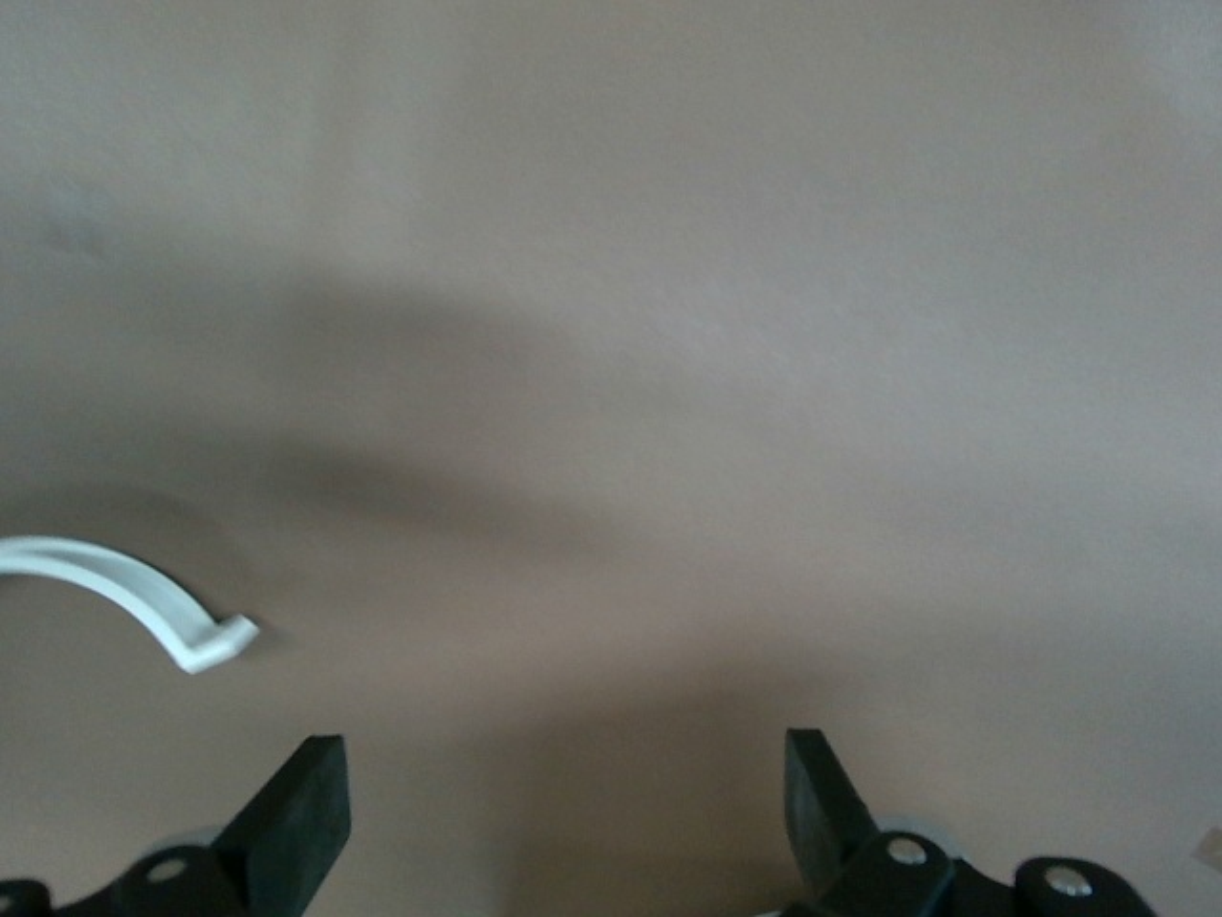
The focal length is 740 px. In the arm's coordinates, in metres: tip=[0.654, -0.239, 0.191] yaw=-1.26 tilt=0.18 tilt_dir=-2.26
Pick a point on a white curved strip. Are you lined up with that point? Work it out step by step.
White curved strip: pixel (132, 604)
Where the gripper would land: (555, 499)
Gap right in the image: about -0.188 m
Gap up in the image: about -0.033 m
Image right, in the arm's axes = (cos(yaw), sin(yaw)) = (cos(-1.26), sin(-1.26)) = (0.306, -0.952)
Image up, in the arm's axes = (-sin(yaw), cos(yaw)) = (0.952, 0.306)
Move = gap right * image right + gap up * image up = -0.188 * (0.306, -0.952) + (-0.033) * (0.952, 0.306) = (-0.089, 0.169) m
Goal = tip + move = (0.654, -0.239) + (-0.089, 0.169) = (0.565, -0.070) m
Length of the move = sqrt((-0.089)^2 + 0.169^2) = 0.191 m
Lined up (within 0.02 m)? 0.191 >= 0.02, so no
